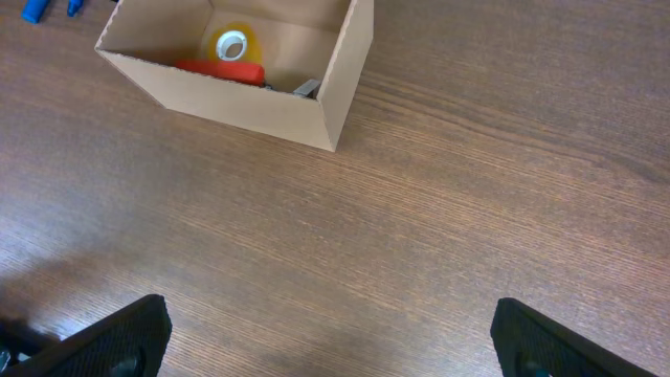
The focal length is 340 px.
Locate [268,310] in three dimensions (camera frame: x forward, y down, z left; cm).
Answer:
(30.3, 11.0, 5.7)

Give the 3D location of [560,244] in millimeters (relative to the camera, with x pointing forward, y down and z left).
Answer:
(288, 49, -195)

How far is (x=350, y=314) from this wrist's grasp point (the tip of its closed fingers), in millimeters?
214

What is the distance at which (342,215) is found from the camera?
0.32m

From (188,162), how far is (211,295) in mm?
135

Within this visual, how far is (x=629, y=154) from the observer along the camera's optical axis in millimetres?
299

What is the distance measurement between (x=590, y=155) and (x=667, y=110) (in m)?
0.08

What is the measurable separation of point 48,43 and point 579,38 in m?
0.59

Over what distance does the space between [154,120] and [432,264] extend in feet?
1.04

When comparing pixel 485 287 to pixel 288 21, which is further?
pixel 288 21

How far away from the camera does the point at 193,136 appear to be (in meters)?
0.35

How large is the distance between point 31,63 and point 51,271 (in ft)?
0.83

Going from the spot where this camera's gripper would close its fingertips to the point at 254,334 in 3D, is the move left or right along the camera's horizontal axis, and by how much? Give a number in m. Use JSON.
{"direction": "left", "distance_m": 0.068}

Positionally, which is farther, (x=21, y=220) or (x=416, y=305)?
(x=21, y=220)

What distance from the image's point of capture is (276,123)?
30.3cm

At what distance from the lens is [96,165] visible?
359 millimetres

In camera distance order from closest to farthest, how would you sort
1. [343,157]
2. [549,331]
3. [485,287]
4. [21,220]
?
[549,331] → [485,287] → [343,157] → [21,220]

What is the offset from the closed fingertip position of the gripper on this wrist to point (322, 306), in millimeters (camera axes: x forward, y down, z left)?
(204, 70, 8)

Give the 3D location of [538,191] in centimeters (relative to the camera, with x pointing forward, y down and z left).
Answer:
(30.0, 0.3, -18.4)

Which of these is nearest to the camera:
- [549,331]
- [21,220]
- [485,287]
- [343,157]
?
[549,331]

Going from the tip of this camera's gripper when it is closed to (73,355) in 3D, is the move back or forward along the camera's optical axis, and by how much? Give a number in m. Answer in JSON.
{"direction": "back", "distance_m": 0.033}

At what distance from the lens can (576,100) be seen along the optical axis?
1.039ft

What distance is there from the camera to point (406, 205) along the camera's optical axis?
311 millimetres

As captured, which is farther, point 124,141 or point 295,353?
point 124,141

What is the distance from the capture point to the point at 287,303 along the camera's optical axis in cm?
30.2

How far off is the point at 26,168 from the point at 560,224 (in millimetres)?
540

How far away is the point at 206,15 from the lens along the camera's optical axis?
38.0 centimetres
